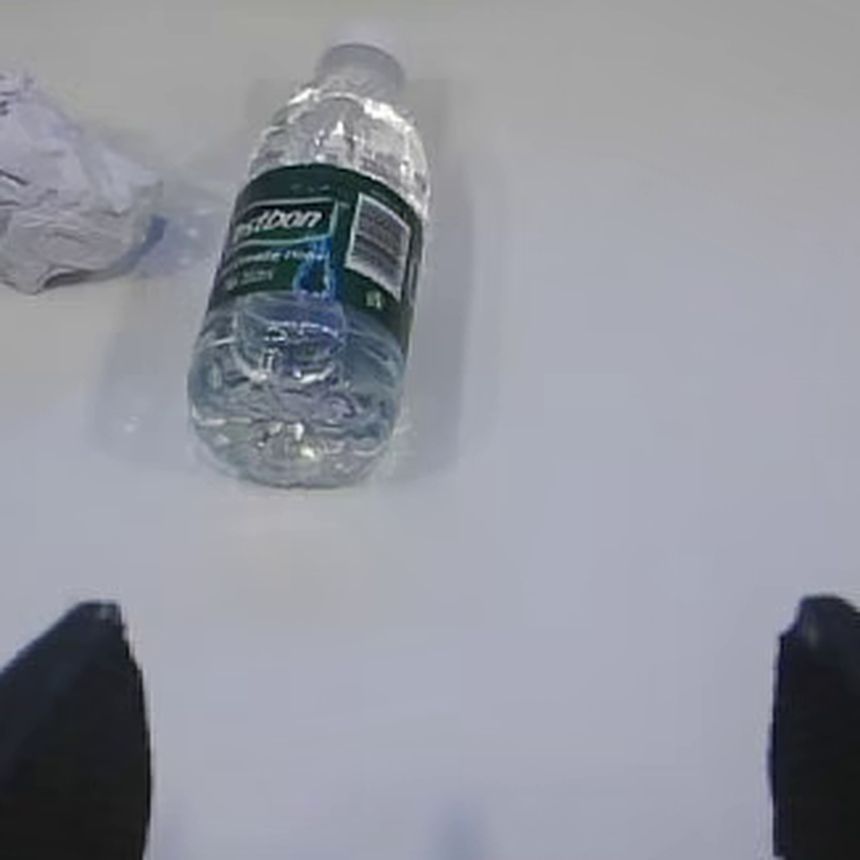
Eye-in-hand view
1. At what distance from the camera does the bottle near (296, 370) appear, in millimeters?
358 mm
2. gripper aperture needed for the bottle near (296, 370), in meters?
0.058 m
